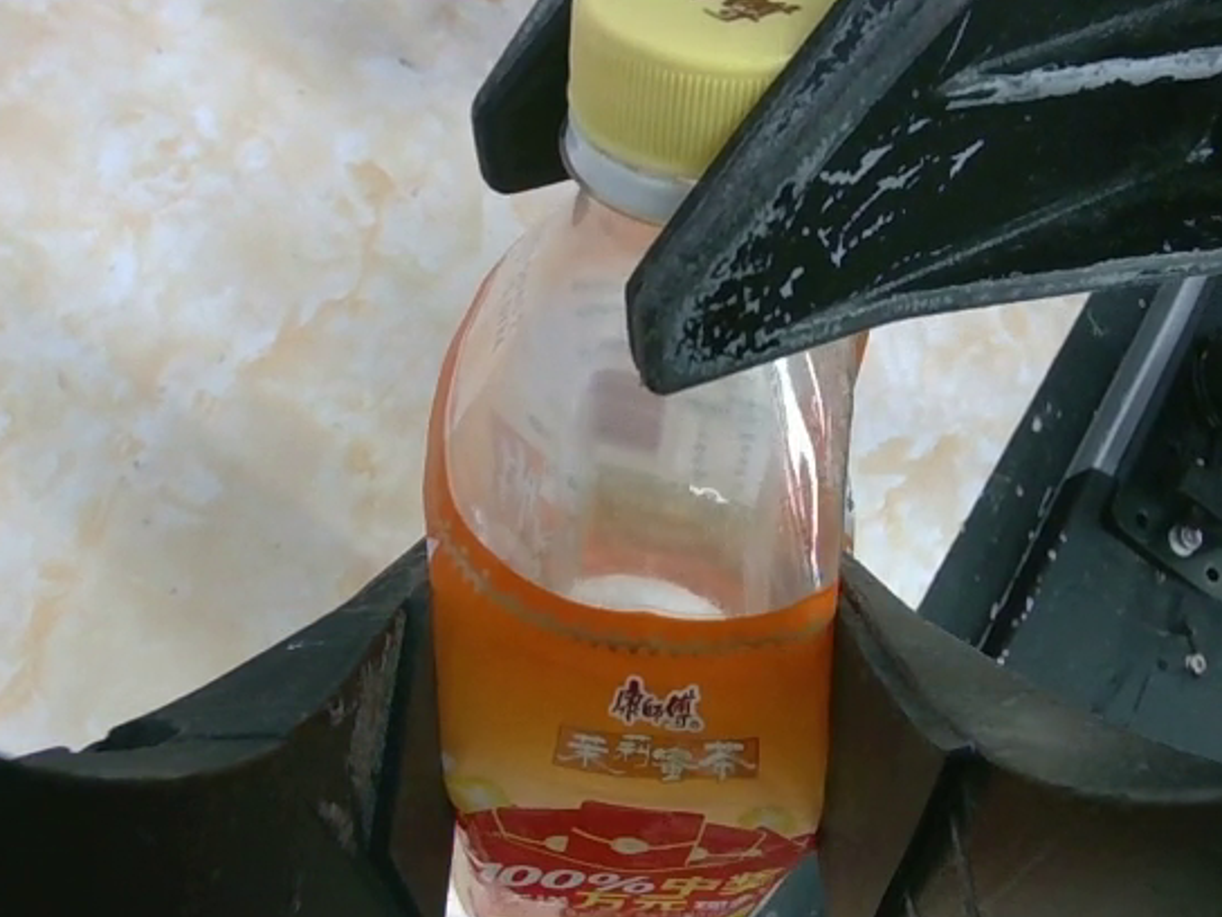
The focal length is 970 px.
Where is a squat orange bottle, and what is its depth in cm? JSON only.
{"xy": [634, 511], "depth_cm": 10.3}
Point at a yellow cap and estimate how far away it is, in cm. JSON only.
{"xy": [699, 5], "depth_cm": 9.1}
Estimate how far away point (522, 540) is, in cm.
10.5
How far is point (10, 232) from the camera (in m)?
0.341
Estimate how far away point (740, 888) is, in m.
0.117
